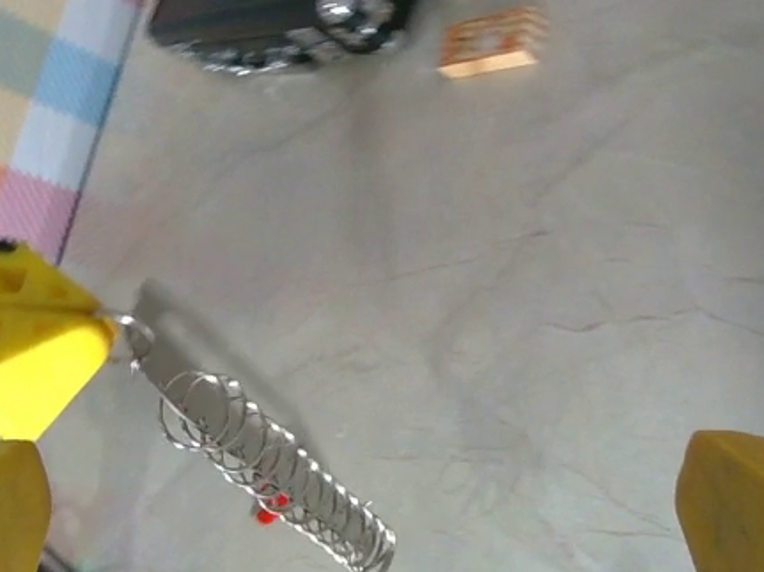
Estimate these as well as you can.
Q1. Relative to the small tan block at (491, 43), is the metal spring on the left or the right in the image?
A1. left

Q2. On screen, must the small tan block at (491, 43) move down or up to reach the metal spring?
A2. down

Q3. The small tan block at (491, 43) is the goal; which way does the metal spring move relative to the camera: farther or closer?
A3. farther

